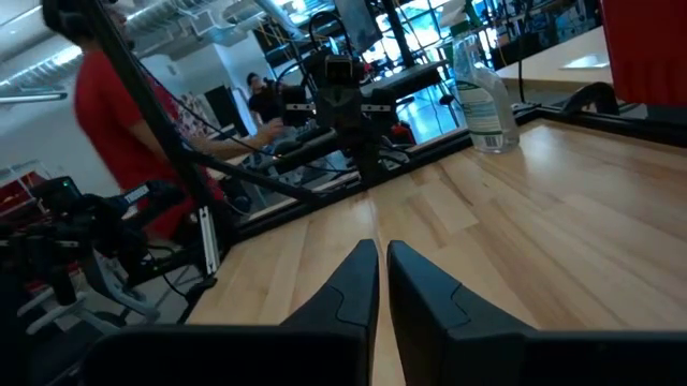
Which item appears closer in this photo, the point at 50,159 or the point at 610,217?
the point at 610,217

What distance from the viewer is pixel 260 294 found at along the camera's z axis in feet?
1.793

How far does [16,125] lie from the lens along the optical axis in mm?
3980

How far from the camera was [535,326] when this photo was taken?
28.8cm

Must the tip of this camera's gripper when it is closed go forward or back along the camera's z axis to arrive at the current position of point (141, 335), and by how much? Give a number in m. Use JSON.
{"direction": "back", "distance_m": 0.074}

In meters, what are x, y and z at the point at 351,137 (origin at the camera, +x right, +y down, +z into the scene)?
(0.011, -0.118, 0.722)

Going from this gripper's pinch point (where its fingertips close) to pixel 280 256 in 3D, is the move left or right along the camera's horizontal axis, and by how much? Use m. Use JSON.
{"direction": "left", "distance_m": 0.132}

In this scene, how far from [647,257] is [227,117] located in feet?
15.593

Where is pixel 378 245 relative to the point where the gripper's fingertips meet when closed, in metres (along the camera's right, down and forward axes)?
(0.038, 0.057, 0.423)

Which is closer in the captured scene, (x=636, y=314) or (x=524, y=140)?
(x=636, y=314)

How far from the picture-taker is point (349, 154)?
74.9 centimetres

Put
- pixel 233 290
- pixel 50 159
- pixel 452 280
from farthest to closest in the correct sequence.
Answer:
1. pixel 50 159
2. pixel 233 290
3. pixel 452 280

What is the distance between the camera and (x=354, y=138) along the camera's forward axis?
722 mm

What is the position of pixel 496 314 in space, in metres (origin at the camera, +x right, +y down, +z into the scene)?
(0.027, 0.021, 0.063)

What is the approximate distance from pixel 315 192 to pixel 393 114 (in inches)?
11.76

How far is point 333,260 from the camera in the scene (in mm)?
545

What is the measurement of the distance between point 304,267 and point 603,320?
15.68 inches

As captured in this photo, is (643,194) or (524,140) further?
(524,140)

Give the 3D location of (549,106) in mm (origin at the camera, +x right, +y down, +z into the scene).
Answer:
(414, -181, 709)

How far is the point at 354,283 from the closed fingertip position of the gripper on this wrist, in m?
0.035

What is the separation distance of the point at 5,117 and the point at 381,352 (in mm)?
5421

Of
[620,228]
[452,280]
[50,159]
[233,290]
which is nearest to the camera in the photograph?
[452,280]

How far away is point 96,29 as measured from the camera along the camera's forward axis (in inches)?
25.31

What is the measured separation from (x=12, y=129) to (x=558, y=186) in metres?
5.455

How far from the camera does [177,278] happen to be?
0.808 metres

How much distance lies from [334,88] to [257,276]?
348mm

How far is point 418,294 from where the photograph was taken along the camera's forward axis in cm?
7.4
